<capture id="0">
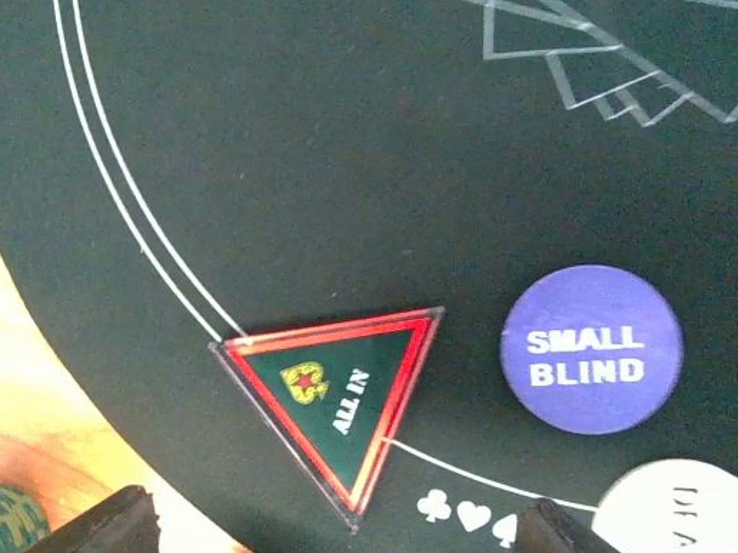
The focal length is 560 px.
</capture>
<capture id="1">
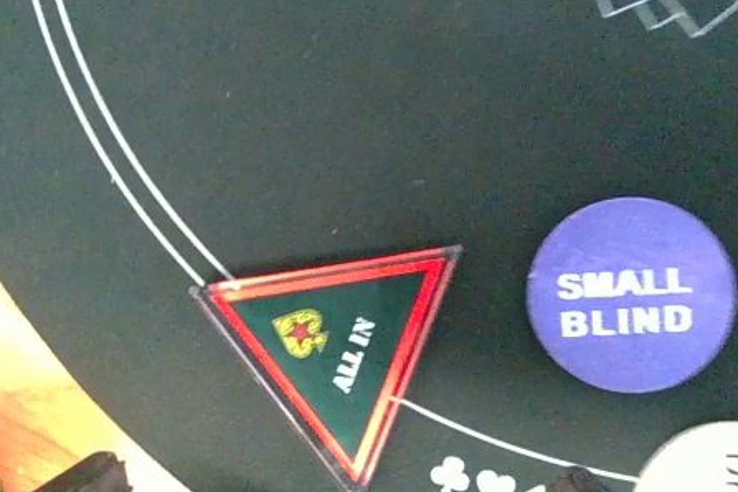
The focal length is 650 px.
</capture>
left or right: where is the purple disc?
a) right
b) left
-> a) right
